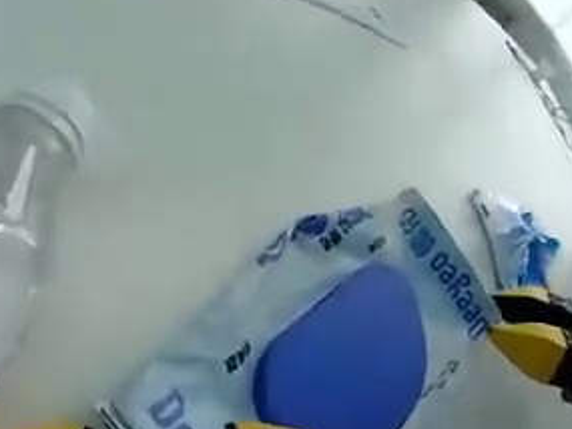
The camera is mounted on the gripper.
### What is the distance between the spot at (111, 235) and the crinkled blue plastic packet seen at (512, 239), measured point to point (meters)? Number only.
0.307

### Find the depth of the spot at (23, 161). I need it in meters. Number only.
0.090

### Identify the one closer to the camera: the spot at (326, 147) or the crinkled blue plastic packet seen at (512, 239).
spot at (326, 147)

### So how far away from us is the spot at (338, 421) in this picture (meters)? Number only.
0.155

